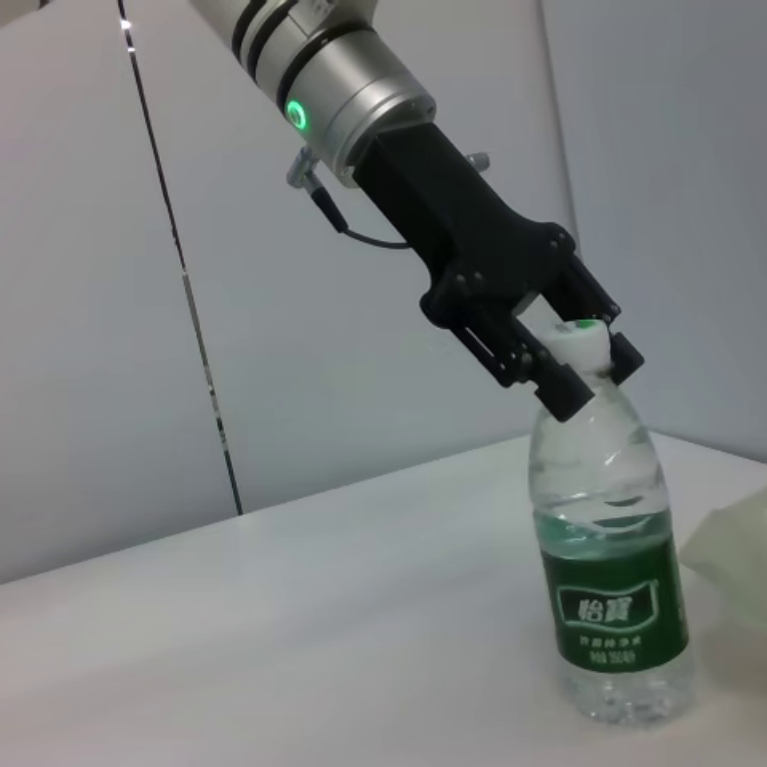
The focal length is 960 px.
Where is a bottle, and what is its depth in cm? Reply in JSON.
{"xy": [609, 544], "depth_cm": 41.7}
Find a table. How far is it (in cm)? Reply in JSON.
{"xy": [264, 638], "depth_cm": 59.3}
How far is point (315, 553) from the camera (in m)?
0.718
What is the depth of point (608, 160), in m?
0.828
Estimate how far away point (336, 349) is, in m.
0.870
